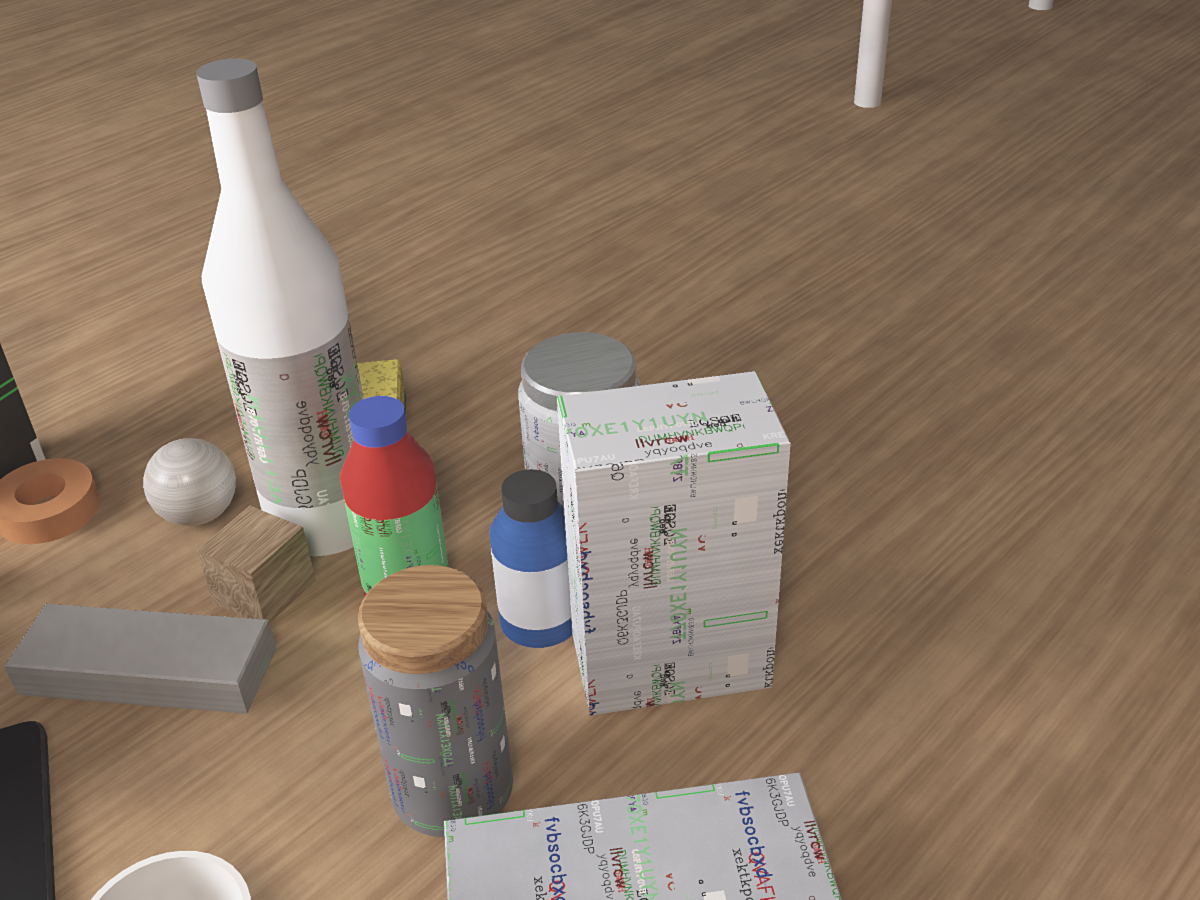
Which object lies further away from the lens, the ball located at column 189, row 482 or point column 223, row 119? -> the ball located at column 189, row 482
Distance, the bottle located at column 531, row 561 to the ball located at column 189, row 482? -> 24.5 centimetres
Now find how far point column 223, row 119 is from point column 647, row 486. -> 28.8 centimetres
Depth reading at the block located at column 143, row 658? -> 69.2 centimetres
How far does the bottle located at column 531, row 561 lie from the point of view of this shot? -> 68.2 centimetres
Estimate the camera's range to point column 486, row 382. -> 93.9 centimetres
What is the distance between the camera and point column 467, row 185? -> 120.2 centimetres
